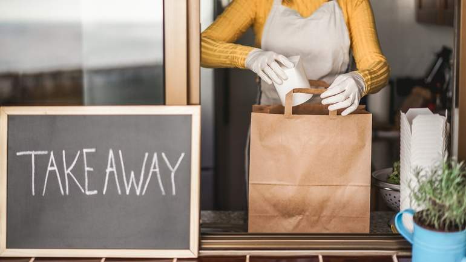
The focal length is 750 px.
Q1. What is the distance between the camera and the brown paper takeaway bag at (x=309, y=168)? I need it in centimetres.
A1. 189.0 centimetres

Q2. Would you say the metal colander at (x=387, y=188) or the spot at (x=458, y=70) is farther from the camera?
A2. The metal colander at (x=387, y=188)

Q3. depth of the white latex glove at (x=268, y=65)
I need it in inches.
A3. 80.4 inches

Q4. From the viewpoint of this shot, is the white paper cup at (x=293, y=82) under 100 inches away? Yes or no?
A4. Yes

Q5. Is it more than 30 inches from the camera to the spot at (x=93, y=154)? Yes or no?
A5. Yes

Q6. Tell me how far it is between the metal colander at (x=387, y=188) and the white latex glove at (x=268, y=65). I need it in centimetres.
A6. 48.2 centimetres

